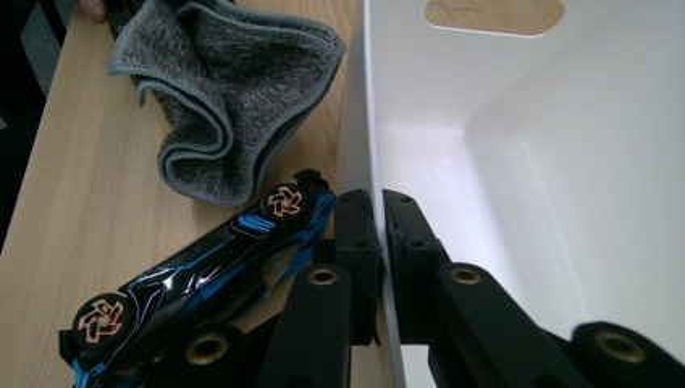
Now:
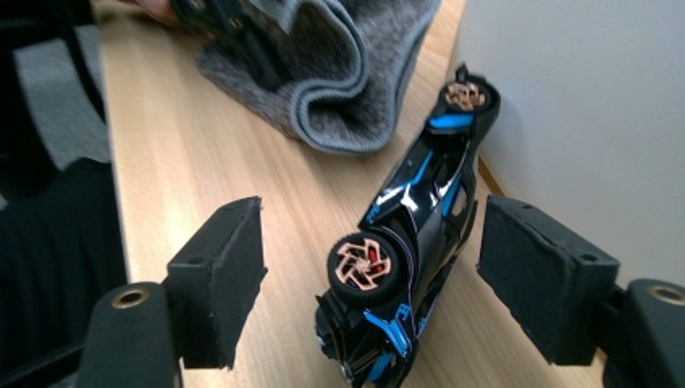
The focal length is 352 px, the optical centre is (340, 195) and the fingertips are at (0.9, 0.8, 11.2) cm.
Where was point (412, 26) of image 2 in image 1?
[290, 107]
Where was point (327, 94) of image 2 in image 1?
[188, 156]
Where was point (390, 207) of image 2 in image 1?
[151, 283]
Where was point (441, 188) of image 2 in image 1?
[202, 279]
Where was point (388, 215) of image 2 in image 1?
[146, 289]
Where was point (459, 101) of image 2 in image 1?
[279, 203]
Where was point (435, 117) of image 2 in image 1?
[244, 214]
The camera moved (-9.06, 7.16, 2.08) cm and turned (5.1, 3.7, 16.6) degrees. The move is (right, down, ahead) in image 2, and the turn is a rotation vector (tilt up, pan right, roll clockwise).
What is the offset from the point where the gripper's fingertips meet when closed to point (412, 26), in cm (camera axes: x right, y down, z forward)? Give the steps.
Match in image 1: (290, 107)
Lens distortion: small
With the camera's turn undone = (290, 107) rotated by (-5.1, -3.7, -16.6) degrees = (249, 159)
Disparity in x = 249 - 412 = -163 px
Pixels from centre = 249 - 340 = -91 px
Depth = (focal length * move right - pixels from centre * move ahead) / disparity = (352 * (-9.06) - (-91) * 2.08) / (-163) = (-3189.12 - (-189.28)) / (-163) = -2999.84 / (-163) = 18.4 cm
Right of the camera = (x - centre x) * depth / focal length = (412 - 340) * 18.4 / 352 = 3.8 cm
Down from the camera = (y - centre y) * depth / focal length = (26 - 195) * 18.4 / 352 = -8.8 cm
Offset = (right, down, depth) - fingertips = (3.8, -8.8, 18.4) - (0.9, 0.8, 11.2) = (2.9, -9.6, 7.2) cm
Would closing now pinch that exact spot? no
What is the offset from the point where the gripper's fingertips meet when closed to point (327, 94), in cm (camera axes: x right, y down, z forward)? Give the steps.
Match in image 1: (188, 156)
Lens distortion: small
With the camera's turn undone = (188, 156) rotated by (-5.1, -3.7, -16.6) degrees = (160, 236)
Disparity in x = 160 - 327 = -167 px
Pixels from centre = 160 - 340 = -180 px
Depth = (focal length * move right - pixels from centre * move ahead) / disparity = (352 * (-9.06) - (-180) * 2.08) / (-167) = (-3189.12 - (-374.4)) / (-167) = -2814.72 / (-167) = 16.9 cm
Right of the camera = (x - centre x) * depth / focal length = (327 - 340) * 16.9 / 352 = -0.6 cm
Down from the camera = (y - centre y) * depth / focal length = (94 - 195) * 16.9 / 352 = -4.8 cm
Offset = (right, down, depth) - fingertips = (-0.6, -4.8, 16.9) - (0.9, 0.8, 11.2) = (-1.5, -5.6, 5.7) cm
Would closing now pinch that exact spot? no
